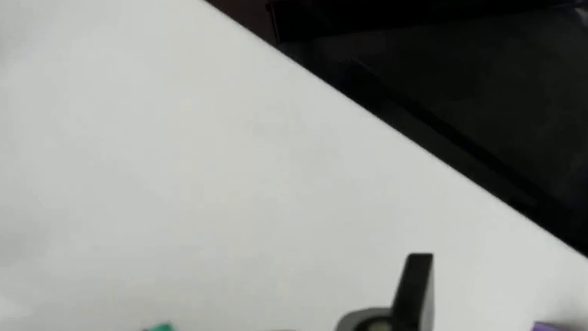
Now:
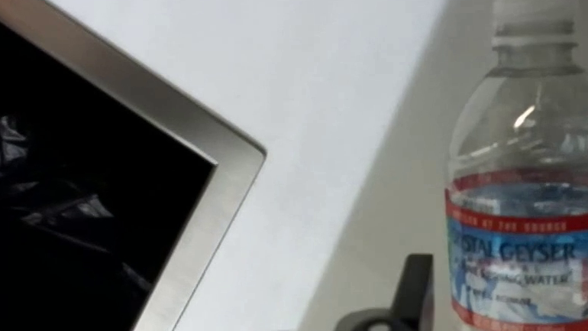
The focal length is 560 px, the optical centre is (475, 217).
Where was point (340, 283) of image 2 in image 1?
out of view
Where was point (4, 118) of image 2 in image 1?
out of view
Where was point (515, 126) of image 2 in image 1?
out of view
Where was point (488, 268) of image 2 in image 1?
out of view
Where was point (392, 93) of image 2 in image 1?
out of view
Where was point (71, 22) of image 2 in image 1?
out of view
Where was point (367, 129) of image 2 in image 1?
out of view
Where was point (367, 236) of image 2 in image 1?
out of view
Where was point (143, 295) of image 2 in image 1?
out of view
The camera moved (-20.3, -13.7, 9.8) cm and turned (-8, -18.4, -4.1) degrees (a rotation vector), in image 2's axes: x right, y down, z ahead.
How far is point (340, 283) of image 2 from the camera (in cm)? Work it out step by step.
In image 1: out of view, so can't triangulate
Depth ~ 25.2 cm
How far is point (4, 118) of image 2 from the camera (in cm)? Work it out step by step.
In image 1: out of view, so can't triangulate
Depth ~ 25.0 cm
